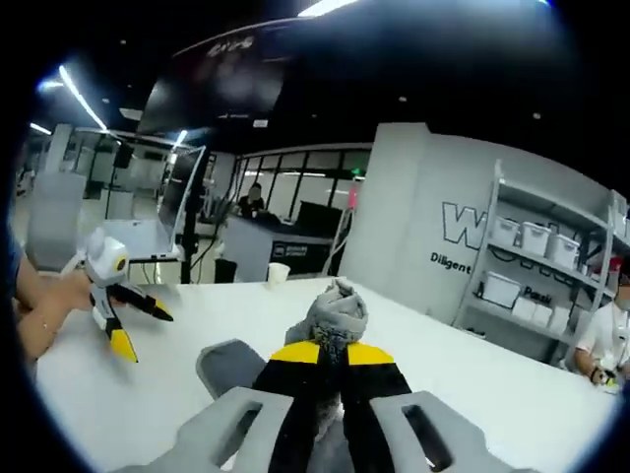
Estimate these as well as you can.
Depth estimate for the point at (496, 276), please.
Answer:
148 cm
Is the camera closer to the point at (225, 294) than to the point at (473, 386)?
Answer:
No
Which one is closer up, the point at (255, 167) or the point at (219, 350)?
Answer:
The point at (219, 350)
